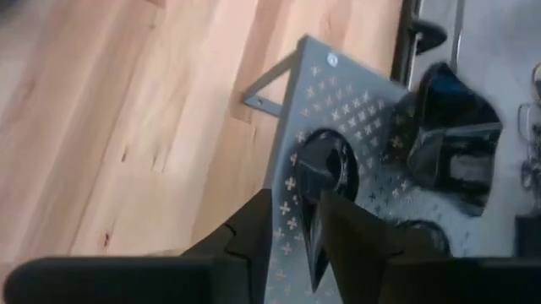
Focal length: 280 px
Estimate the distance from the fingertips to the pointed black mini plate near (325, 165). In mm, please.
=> 75 mm
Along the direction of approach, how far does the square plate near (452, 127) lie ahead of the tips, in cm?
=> 8.9 cm
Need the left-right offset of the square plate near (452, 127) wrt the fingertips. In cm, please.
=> 11.6 cm right
